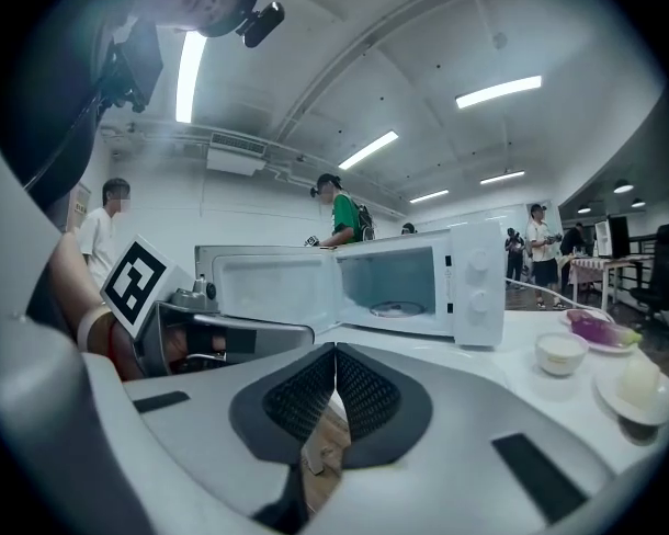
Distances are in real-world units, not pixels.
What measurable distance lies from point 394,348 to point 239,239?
3.17m

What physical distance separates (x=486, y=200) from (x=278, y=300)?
593.2cm

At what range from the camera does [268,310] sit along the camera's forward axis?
1.205 ft

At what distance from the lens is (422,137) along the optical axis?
2780mm

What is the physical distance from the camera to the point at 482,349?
0.828ft

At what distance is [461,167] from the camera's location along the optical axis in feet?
11.93

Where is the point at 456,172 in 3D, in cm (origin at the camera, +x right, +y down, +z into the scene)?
(365.0, -284.0, 386.3)

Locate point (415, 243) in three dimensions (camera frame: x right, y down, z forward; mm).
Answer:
(185, -54, 355)

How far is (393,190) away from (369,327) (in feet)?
18.57

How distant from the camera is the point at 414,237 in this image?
0.35 metres

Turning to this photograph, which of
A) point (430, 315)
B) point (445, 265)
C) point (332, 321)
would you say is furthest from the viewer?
point (332, 321)

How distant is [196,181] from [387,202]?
5.24 m

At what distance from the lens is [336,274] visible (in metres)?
0.51

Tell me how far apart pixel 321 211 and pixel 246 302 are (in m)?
3.92

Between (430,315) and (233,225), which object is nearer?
(430,315)

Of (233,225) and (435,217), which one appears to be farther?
(435,217)

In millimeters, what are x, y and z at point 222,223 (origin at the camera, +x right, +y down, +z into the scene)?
(-2024, -796, 2605)

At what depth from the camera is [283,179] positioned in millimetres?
3107

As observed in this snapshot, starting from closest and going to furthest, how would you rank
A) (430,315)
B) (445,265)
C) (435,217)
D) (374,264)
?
1. (445,265)
2. (430,315)
3. (374,264)
4. (435,217)

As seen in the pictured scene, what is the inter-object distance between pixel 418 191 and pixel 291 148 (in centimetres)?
431.8

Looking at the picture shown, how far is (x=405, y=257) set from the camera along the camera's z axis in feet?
1.99

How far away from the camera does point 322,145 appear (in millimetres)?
3135

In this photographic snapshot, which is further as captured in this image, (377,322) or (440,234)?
(377,322)
